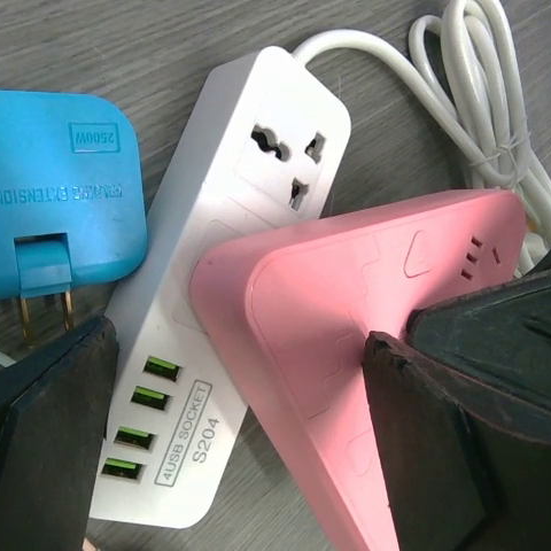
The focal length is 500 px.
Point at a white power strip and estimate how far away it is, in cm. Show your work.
Position in the image: (254, 165)
Edges: (115, 521), (291, 57)
Size in the image = √((291 - 115)² + (521 - 57)²) = 496 px
Real size ≈ 15.6 cm
Distance from the camera = focal length · real size / size in the image = 500 · 15.6 / 496 = 15.7 cm
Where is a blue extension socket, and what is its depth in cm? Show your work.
Position in the image: (14, 163)
Edges: (6, 91), (27, 298)
Size in the image = √((27 - 6)² + (298 - 91)²) = 208 px
Real size ≈ 5.6 cm
Distance from the camera = focal length · real size / size in the image = 500 · 5.6 / 208 = 13.5 cm
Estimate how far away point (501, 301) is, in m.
0.155
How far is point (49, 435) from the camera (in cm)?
9.7
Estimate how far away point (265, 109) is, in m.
0.161
